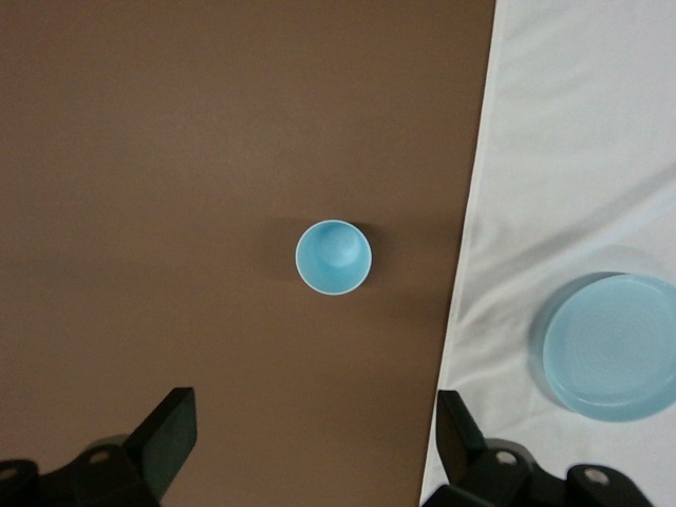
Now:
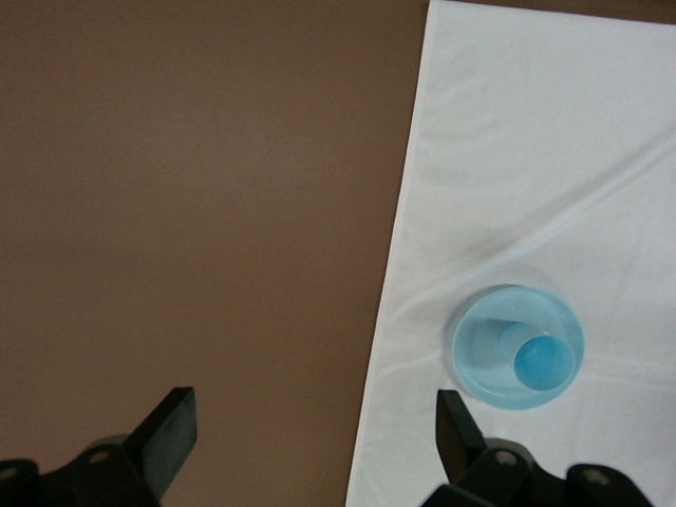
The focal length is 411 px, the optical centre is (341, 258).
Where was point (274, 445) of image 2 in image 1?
[327, 472]
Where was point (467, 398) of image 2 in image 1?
[558, 409]
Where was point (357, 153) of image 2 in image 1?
[420, 120]
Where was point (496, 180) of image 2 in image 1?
[592, 145]
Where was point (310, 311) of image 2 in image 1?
[367, 314]
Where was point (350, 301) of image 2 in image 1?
[415, 300]
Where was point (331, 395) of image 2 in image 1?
[394, 412]
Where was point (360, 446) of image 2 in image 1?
[430, 469]
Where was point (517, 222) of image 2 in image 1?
[617, 195]
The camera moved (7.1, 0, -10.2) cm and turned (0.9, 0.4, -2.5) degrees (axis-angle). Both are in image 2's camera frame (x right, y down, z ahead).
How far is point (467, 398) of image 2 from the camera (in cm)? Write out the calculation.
In image 1: (558, 409)
Lens distortion: small
Without the rotation = (558, 409) rotated by (-0.9, -0.4, 2.5) degrees = (549, 425)
Parallax in x = 549 − 467 = 82 px
Pixels from centre = 549 − 341 = 208 px
Depth = (focal length × move right − pixels from centre × move ahead) ÷ parallax = (411 × 7.1 − 208 × (-10.2)) ÷ 82 = (2918.1 − (-2121.6)) ÷ 82 = 5039.7 ÷ 82 = 61.5 cm
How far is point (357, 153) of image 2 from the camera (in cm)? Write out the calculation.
In image 1: (420, 120)
Lens distortion: small
Without the rotation = (420, 120) rotated by (-0.9, -0.4, 2.5) degrees = (422, 131)
Parallax in x = 422 − 357 = 65 px
Pixels from centre = 422 − 341 = 81 px
Depth = (focal length × move right − pixels from centre × move ahead) ÷ parallax = (411 × 7.1 − 81 × (-10.2)) ÷ 65 = (2918.1 − (-826.2)) ÷ 65 = 3744.3 ÷ 65 = 57.6 cm
